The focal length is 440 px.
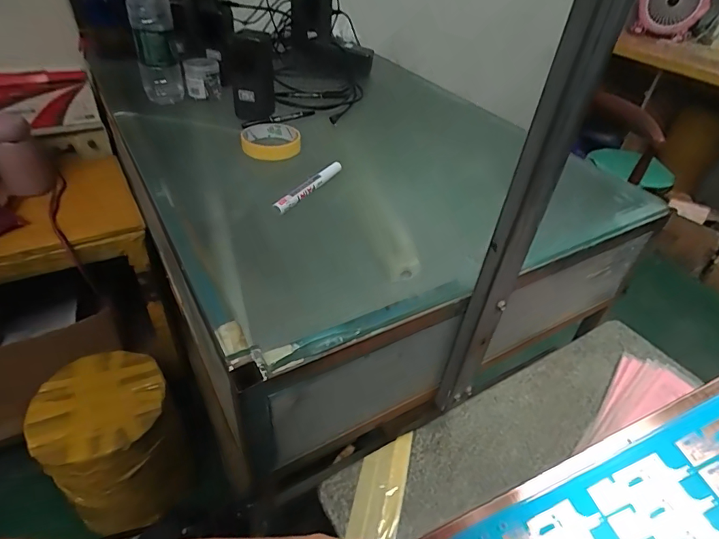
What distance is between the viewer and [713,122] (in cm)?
183.0

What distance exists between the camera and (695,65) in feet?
5.659

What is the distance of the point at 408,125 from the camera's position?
2.717 feet

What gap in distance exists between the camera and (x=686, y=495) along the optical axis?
0.242 metres

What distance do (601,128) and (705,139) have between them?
1.317 feet

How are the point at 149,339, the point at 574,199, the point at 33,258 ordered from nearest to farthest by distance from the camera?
1. the point at 574,199
2. the point at 33,258
3. the point at 149,339

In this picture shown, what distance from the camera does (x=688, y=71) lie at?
5.562 feet

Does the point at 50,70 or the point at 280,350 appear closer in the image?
the point at 280,350

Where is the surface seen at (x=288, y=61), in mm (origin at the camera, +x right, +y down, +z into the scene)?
(-171, -500, 1065)

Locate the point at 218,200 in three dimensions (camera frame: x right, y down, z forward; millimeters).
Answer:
(-217, -106, 679)

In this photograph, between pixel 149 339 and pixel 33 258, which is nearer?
pixel 33 258

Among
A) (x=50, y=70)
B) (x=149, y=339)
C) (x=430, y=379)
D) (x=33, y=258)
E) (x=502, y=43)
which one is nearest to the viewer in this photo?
(x=430, y=379)

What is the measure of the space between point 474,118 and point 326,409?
56.9 cm

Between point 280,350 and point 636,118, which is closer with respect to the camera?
point 280,350

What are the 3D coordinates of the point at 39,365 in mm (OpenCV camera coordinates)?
(-632, 190, 876)

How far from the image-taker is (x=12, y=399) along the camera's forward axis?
87.4 centimetres

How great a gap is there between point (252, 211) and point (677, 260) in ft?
6.330

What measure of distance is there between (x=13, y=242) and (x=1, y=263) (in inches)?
1.80

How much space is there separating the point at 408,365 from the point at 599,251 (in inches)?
12.66

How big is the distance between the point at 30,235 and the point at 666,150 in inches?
94.01

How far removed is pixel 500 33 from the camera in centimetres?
164.6

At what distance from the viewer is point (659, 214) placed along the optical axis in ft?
2.098

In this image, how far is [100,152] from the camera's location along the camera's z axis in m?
1.009
